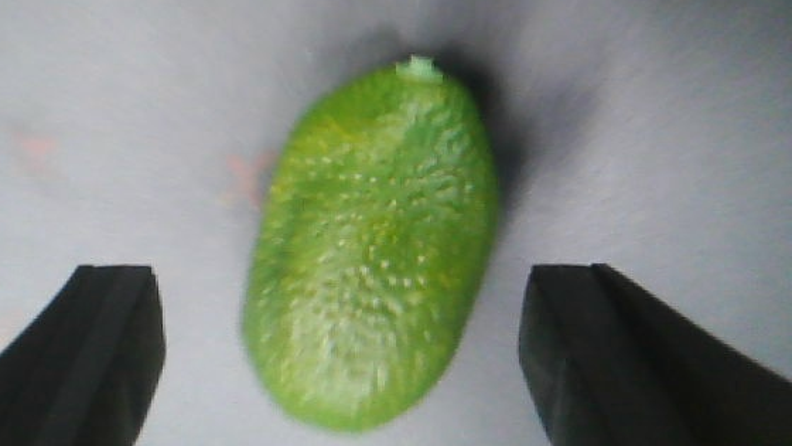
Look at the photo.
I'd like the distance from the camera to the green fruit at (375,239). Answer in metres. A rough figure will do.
About 0.13m

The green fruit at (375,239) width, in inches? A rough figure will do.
About 2in

